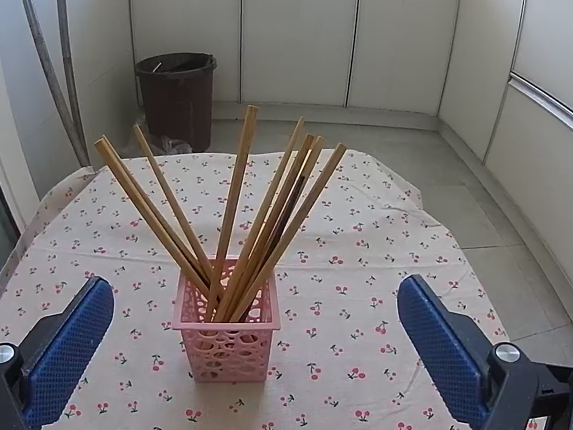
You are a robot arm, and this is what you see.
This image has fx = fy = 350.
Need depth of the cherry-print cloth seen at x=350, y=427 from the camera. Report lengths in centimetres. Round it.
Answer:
25 cm
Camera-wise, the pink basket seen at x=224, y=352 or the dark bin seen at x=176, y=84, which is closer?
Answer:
the pink basket
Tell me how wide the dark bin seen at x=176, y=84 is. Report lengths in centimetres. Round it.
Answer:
22 cm
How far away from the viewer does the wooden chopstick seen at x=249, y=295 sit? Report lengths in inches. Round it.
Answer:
11 in
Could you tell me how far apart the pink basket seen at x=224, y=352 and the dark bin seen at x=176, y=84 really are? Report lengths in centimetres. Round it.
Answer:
85 cm
